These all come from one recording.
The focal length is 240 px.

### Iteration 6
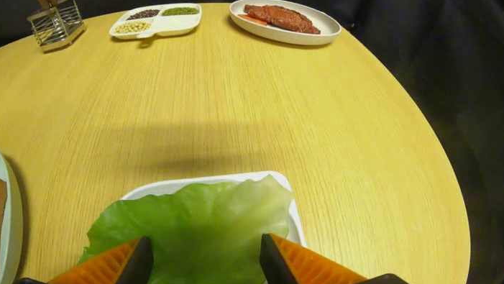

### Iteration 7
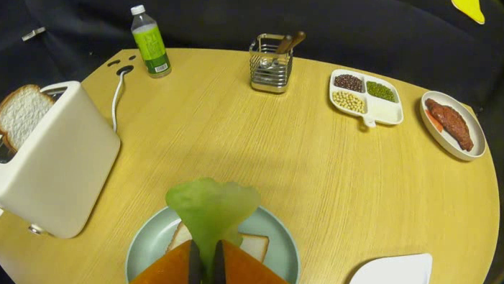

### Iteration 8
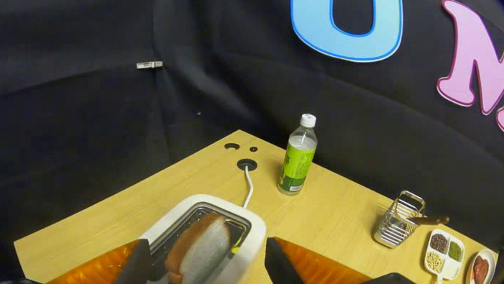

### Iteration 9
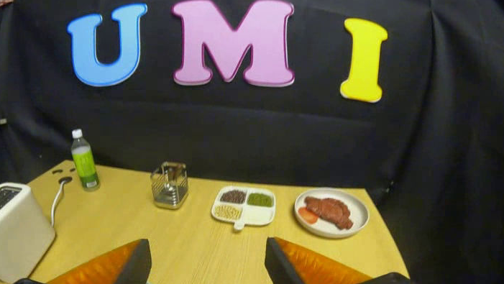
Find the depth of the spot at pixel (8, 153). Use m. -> 0.691
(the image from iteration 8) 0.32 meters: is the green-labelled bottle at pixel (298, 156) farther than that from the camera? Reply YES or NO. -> YES.
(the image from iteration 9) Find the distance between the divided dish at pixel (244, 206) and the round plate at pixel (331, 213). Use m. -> 0.230
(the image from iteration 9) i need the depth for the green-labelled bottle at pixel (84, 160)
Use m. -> 0.573
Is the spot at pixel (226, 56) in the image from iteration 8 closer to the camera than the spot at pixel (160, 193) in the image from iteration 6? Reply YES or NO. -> NO.
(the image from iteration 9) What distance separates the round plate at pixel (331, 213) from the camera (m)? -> 0.555
